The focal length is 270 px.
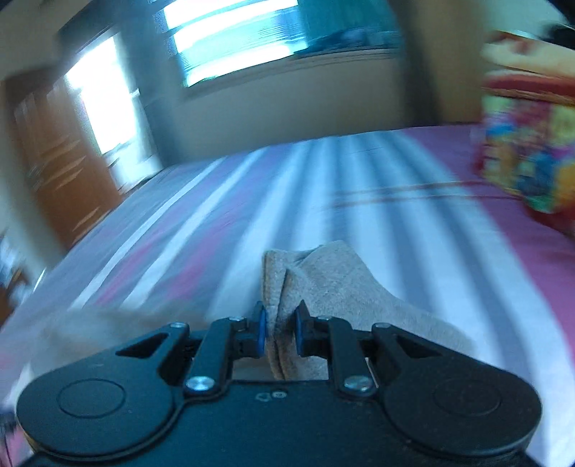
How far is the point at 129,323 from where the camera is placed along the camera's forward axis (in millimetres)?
343

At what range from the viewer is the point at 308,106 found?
1.57 m

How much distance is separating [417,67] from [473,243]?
60.70 inches

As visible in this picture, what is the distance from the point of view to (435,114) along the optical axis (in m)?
1.38

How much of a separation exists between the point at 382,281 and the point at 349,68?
1642 mm

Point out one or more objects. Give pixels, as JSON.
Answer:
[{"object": "window", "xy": [234, 40]}, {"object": "pants", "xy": [323, 284]}]

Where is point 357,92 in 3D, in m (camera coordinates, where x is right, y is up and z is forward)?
(0.495, 0.980, 1.483)

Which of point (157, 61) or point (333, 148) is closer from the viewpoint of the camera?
point (333, 148)

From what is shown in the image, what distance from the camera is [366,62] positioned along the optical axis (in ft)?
4.53

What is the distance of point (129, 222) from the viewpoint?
75.4cm

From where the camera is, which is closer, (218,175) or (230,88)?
(218,175)

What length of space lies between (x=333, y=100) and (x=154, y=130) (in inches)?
49.76

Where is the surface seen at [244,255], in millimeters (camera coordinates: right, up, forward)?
(-61, -20, 440)

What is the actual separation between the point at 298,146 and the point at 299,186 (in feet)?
1.40

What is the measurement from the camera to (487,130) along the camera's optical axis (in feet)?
1.66

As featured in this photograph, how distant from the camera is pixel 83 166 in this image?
5.867 feet

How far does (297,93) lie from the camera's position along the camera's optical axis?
1.54m

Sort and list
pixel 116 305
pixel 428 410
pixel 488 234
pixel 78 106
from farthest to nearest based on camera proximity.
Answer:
pixel 78 106 > pixel 116 305 > pixel 488 234 > pixel 428 410
